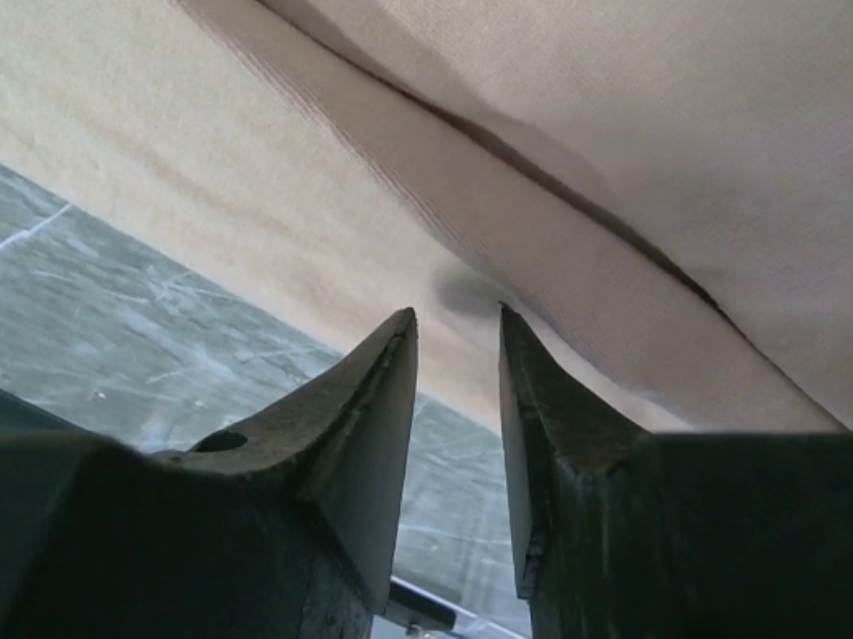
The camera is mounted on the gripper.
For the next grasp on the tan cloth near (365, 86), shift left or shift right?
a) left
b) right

a

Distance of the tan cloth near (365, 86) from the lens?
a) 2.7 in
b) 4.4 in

b

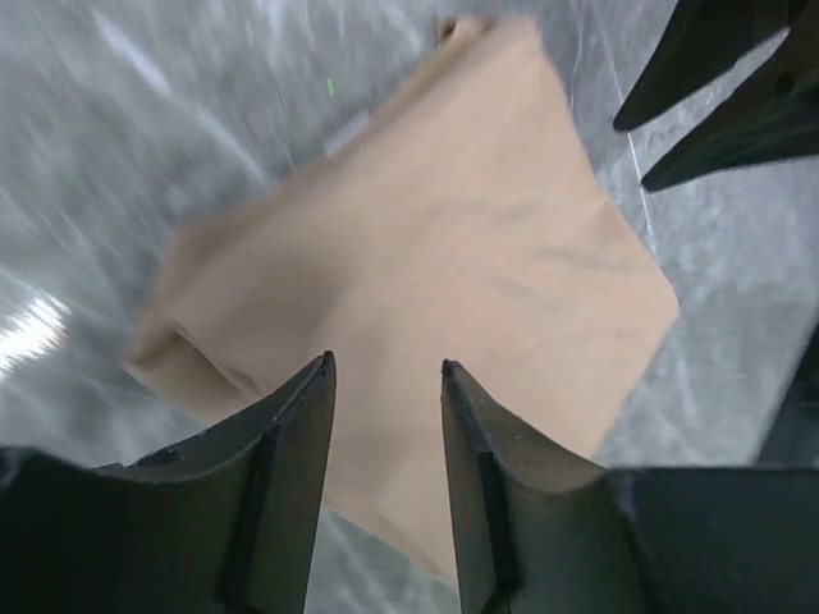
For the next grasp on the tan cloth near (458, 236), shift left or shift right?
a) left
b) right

b

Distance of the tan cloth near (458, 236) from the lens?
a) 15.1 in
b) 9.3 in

b

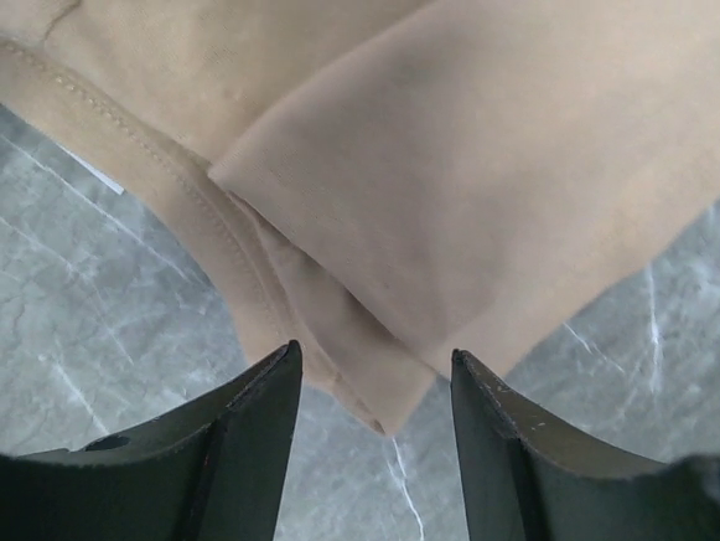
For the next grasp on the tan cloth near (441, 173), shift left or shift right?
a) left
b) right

b

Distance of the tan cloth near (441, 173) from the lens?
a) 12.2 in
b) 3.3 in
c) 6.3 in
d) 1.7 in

c

